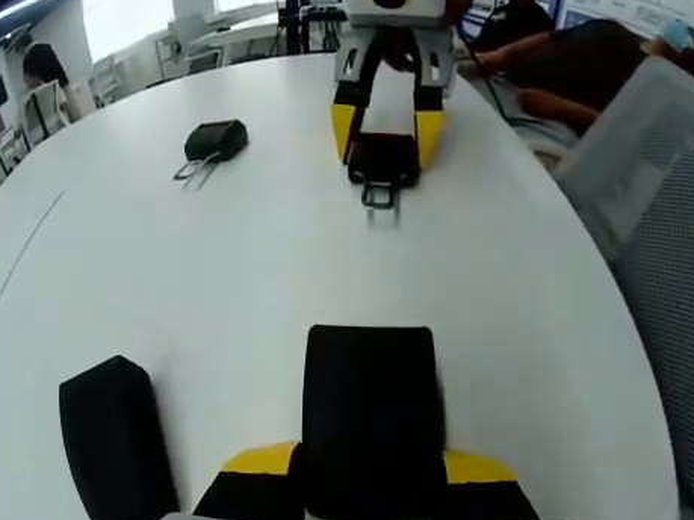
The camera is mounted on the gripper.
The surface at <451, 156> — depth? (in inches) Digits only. 10.2
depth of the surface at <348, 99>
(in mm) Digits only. 233
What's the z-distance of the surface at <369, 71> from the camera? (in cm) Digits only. 24.0
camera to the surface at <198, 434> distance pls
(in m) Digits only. 0.118
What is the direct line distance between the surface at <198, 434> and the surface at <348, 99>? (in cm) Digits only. 24.6
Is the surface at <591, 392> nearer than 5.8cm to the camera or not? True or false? false
